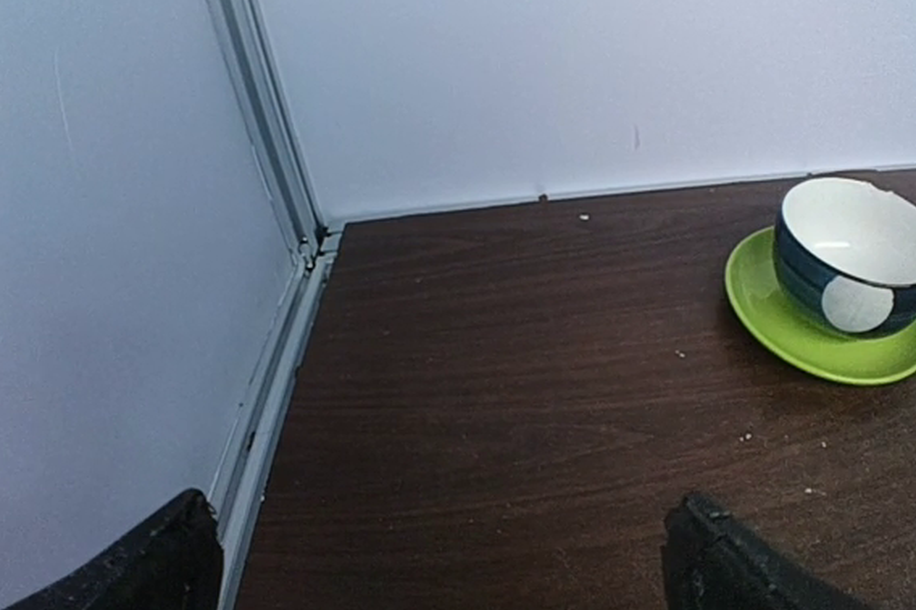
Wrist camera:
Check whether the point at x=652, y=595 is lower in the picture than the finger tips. Yes.
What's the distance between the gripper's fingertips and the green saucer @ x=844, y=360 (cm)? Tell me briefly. The green saucer is 27.8 cm away.
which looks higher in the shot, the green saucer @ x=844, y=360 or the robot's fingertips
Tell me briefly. In the shot, the green saucer @ x=844, y=360 appears higher than the robot's fingertips.
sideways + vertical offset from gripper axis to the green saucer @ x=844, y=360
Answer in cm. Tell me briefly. Go 23.0 cm to the right and 7.3 cm down.
